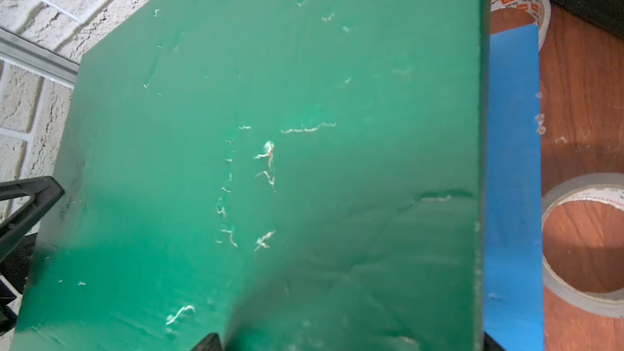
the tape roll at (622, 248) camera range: 217 millimetres
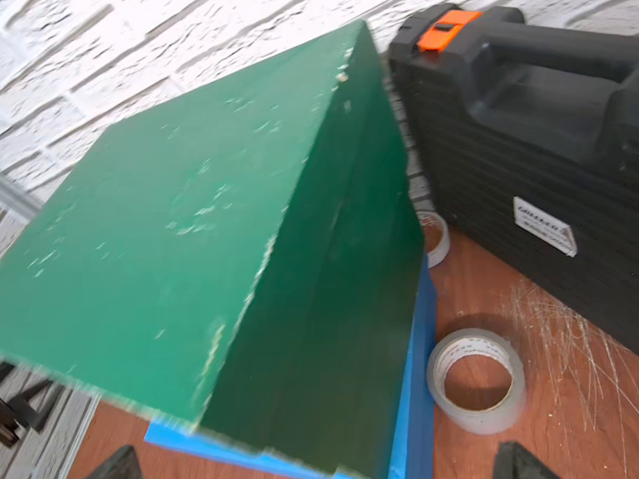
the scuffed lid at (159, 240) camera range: 207 millimetres
